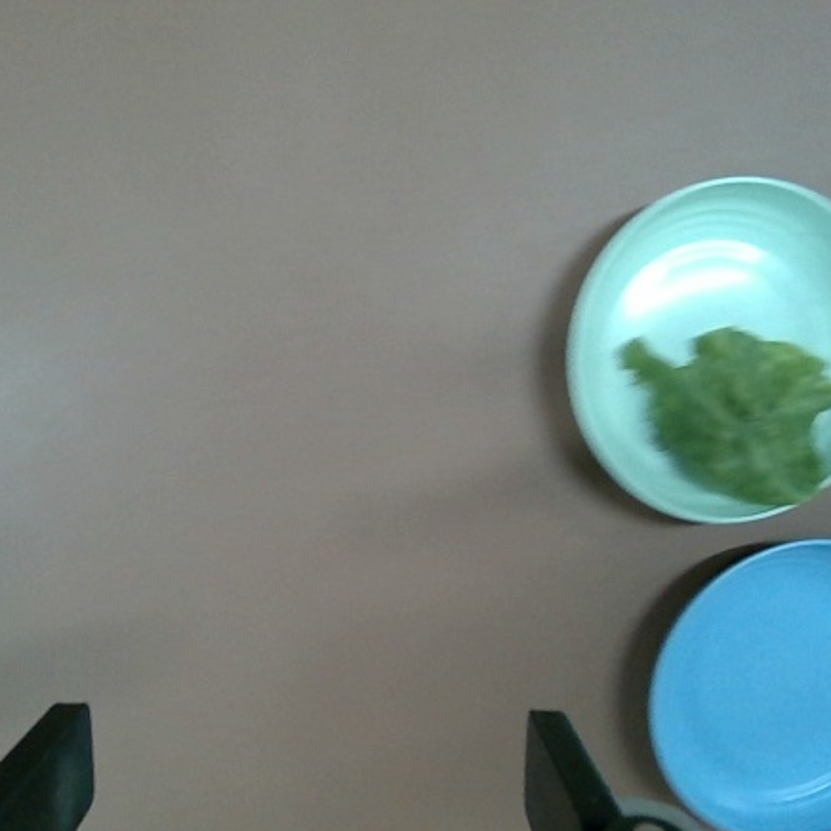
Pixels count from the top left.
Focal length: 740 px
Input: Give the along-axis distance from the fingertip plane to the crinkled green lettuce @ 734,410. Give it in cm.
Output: 28 cm
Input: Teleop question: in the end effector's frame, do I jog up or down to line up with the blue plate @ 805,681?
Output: Down
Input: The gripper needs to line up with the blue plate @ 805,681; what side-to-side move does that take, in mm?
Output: Right 299 mm
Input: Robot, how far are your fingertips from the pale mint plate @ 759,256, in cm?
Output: 42 cm
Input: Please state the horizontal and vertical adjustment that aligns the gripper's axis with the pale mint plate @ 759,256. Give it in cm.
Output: Right 25 cm / up 16 cm
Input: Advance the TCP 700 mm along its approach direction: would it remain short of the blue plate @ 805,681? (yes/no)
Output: No
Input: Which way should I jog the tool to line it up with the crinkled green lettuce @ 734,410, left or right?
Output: Right
